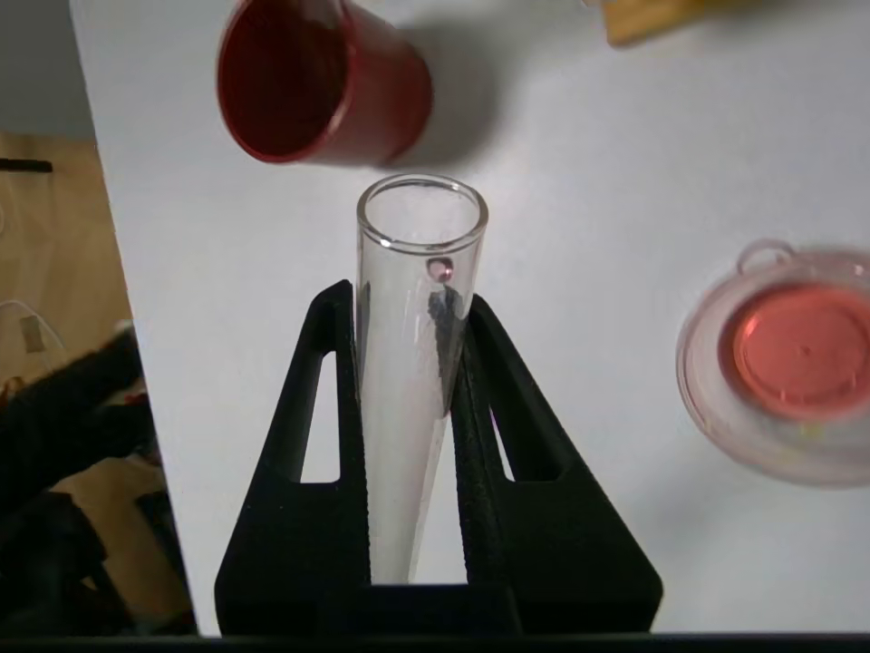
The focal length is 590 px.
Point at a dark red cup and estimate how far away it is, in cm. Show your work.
Pixel: (325, 84)
Edge pixels: (217, 82), (430, 82)
Size in the image = 430 - 217 = 213 px
Real size ≈ 11.2 cm
Distance = focal length · real size / size in the image = 590 · 11.2 / 213 = 31.0 cm
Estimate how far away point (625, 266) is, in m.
0.285
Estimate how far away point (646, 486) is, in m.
0.293
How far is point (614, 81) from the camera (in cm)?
27.5
